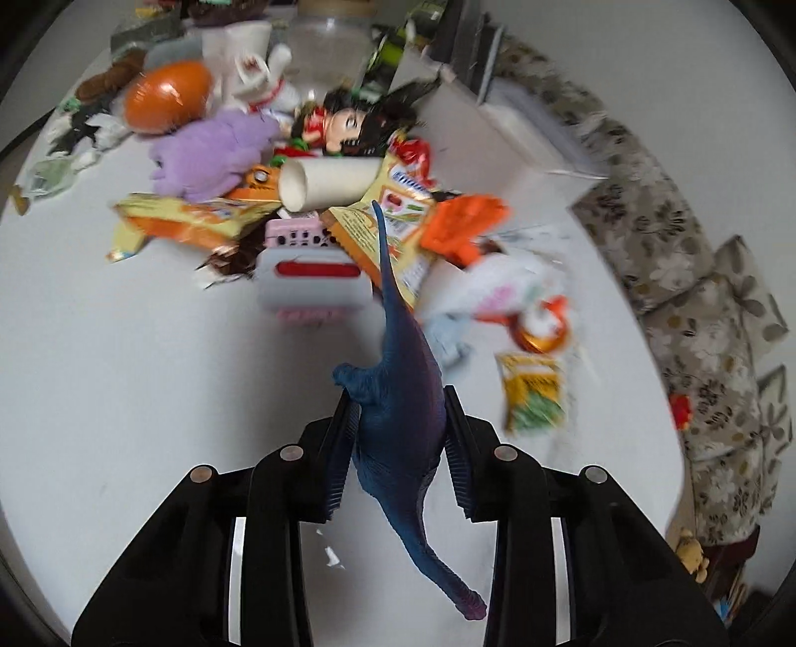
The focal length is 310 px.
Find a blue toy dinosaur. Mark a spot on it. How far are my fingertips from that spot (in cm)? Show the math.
Where the fingertips would meet: pixel (400, 403), depth ≈ 13.1 cm
Blue toy dinosaur: pixel (399, 396), depth ≈ 9.1 cm
Forward = object depth - fingertip depth = 9.1 - 13.1 = -4.0 cm
Right of the fingertips ≈ 0.0 cm
Down from the fingertips ≈ -1.3 cm
Straight-line distance = √(forward² + right² + down²) = √((-4.0)² + 0.0² + (-1.3)²) = 4.2 cm
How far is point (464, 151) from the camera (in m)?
0.258
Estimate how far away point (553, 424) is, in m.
0.227
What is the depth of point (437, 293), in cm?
19.1
